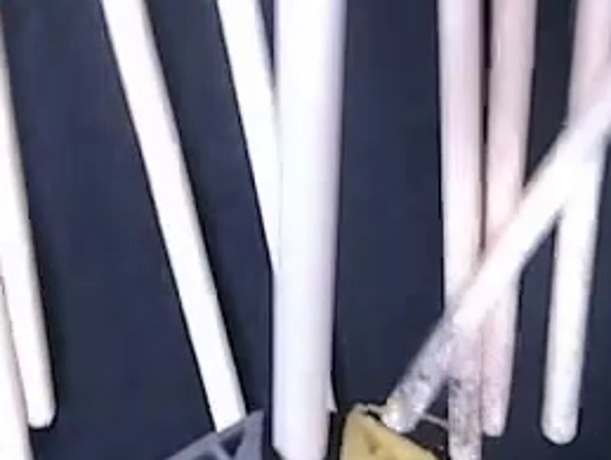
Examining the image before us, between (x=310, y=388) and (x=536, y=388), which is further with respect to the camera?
(x=536, y=388)

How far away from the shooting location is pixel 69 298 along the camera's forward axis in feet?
0.56

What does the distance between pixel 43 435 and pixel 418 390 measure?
0.07 m

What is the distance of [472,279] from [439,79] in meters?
0.03

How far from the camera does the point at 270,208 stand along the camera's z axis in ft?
0.54

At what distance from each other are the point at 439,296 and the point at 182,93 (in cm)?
5.2

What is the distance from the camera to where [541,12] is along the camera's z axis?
150 millimetres

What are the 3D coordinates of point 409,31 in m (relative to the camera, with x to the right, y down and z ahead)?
(0.015, -0.028, 0.151)

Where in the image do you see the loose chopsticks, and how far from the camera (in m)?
(513,86), 0.150 m

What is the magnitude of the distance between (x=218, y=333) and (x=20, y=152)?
0.04 m

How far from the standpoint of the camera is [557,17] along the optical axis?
0.15 m

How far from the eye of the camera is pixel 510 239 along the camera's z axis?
6.40 inches

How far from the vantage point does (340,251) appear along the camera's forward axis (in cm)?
16.8

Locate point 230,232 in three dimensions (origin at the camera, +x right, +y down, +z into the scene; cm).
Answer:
(-1.2, 0.0, 16.6)

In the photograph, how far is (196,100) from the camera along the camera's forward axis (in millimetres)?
156

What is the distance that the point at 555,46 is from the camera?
0.15 m
